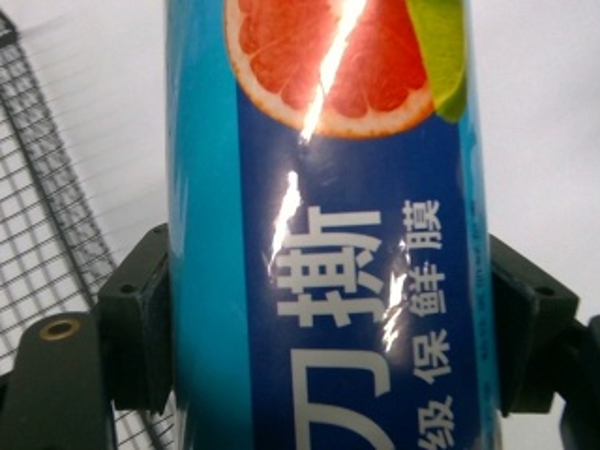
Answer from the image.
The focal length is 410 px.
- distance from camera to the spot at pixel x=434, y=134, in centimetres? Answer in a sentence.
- The spot at pixel x=434, y=134 appears at a camera distance of 6.2 cm.
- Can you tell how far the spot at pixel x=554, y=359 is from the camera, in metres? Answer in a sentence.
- The spot at pixel x=554, y=359 is at a depth of 0.072 m.
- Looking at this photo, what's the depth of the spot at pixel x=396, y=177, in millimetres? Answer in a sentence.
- The spot at pixel x=396, y=177 has a depth from the camera of 61 mm.
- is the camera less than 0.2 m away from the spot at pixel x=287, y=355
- Yes.
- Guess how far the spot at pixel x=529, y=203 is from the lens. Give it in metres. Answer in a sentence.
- The spot at pixel x=529, y=203 is at a depth of 0.274 m.
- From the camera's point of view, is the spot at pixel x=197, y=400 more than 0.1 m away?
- No.
